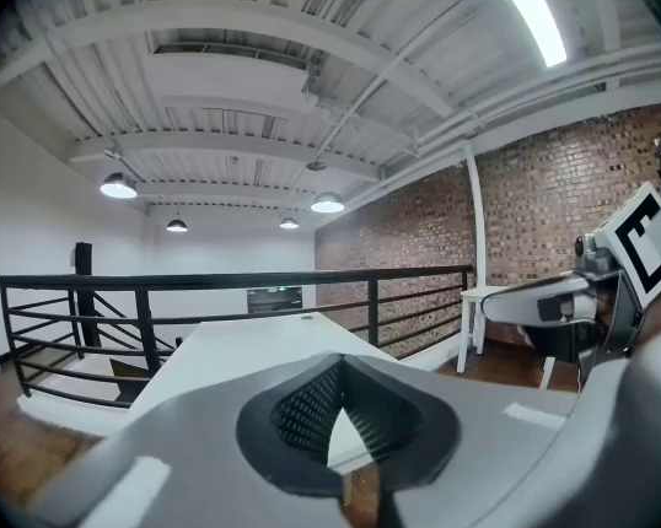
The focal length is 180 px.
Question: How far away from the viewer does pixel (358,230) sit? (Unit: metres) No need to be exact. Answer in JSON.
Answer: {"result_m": 4.5}

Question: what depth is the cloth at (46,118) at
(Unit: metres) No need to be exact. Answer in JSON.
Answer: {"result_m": null}

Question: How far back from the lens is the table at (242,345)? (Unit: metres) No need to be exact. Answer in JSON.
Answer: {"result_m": 0.6}

